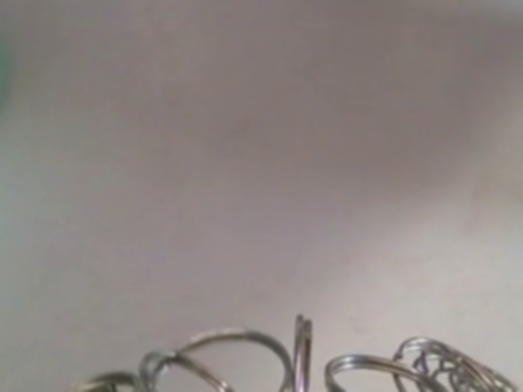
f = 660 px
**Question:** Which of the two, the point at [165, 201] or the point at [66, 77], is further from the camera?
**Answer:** I'd go with the point at [66, 77].

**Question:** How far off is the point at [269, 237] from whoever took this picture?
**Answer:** Looks like 321 millimeters.

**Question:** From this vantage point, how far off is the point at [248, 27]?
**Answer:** Maybe 403 millimeters.

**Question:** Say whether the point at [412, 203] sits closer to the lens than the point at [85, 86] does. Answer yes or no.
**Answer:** yes

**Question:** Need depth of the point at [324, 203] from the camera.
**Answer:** Around 330 millimeters.

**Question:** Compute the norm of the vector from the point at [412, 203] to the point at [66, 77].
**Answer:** roughly 213 millimeters

